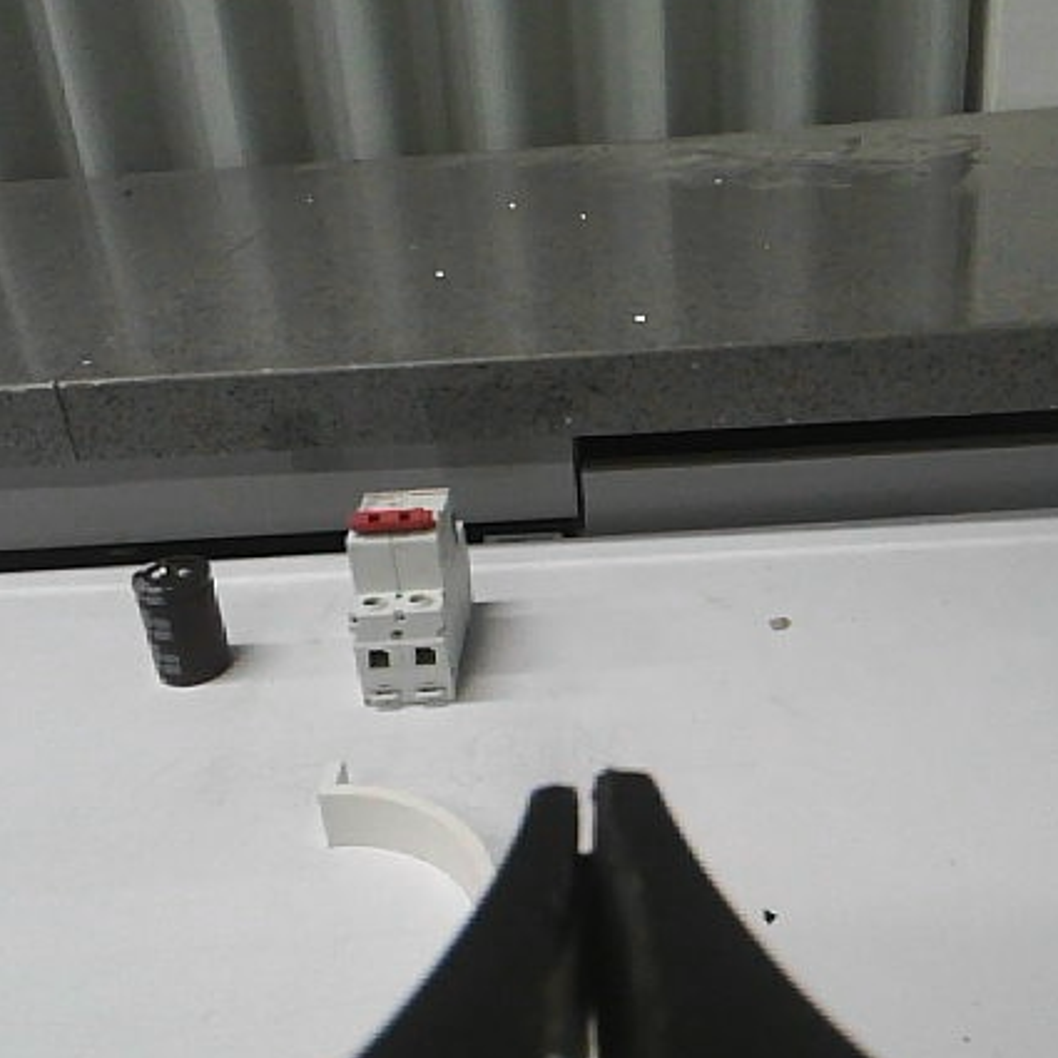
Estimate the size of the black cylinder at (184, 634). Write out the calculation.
True span ≈ 5.2 cm
Endpoints: (166, 559), (197, 682)
Span in the image = √((197 − 166)² + (682 − 559)²) = 127 px
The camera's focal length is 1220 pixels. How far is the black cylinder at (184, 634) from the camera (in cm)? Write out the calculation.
Depth = focal length × true span / span in the image = 1220 × 5.2 / 127 = 50.0 cm
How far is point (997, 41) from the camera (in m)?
1.025
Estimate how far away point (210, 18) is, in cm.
98.5
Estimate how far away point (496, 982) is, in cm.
7.9
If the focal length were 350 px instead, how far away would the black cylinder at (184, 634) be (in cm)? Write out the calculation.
Depth = focal length × true span / span in the image = 350 × 5.2 / 127 = 14.3 cm
